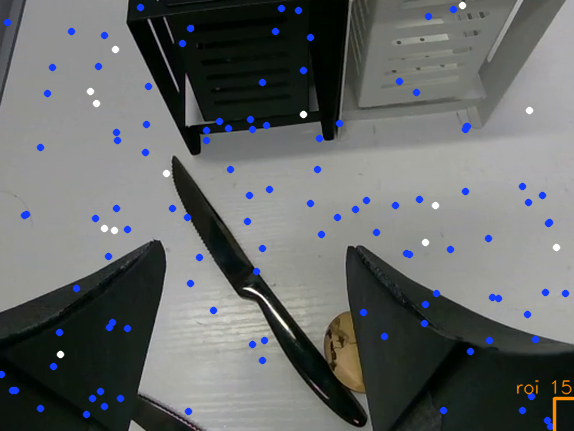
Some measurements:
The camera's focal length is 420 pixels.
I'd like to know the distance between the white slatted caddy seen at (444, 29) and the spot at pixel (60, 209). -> 11 inches.
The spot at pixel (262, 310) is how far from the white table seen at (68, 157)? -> 8 inches.
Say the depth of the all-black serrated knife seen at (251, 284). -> 11 inches.
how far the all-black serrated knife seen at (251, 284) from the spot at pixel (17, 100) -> 10 inches.
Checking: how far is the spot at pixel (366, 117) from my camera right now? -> 12 inches.
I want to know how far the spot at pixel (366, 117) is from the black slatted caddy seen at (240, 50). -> 5 inches.
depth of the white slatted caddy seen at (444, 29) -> 9 inches.
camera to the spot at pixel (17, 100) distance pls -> 14 inches.
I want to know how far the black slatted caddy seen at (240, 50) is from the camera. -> 9 inches.
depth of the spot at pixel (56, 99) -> 14 inches.
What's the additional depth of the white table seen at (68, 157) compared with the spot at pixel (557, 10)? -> 4 inches.
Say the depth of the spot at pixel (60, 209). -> 12 inches.
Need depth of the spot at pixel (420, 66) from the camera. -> 10 inches.
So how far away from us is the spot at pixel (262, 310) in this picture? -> 11 inches.
